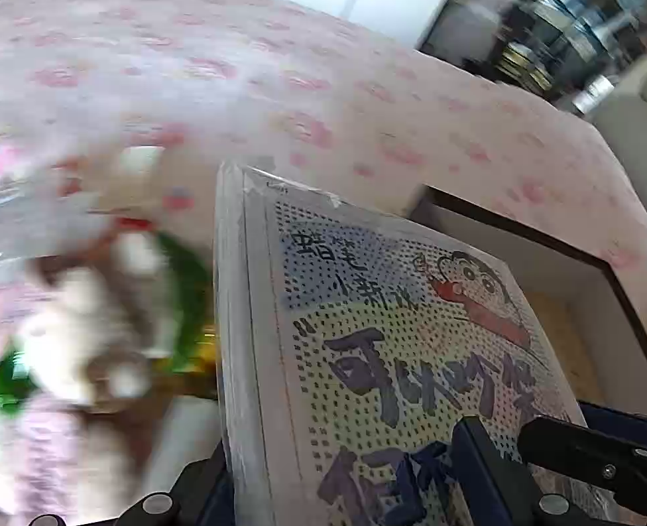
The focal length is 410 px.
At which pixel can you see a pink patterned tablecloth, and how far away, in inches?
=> (220,87), 21.1 in
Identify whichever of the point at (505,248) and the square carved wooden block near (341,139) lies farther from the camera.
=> can't see any square carved wooden block
